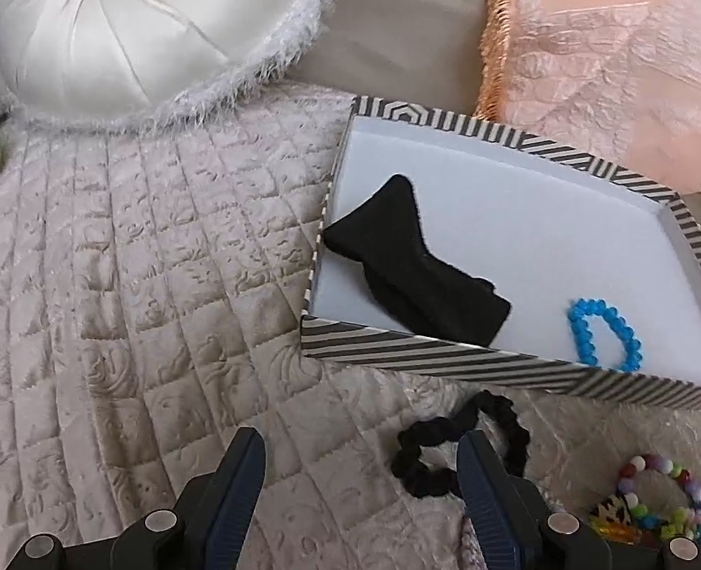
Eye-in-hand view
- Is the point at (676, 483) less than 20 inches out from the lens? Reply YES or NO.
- YES
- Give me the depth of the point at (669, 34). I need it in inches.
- approx. 11.3 inches
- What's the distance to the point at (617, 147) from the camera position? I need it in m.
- approx. 0.367 meters
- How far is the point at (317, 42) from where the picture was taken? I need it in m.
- approx. 0.437 meters
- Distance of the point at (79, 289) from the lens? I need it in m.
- approx. 0.225 meters
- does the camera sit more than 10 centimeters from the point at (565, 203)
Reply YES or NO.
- YES
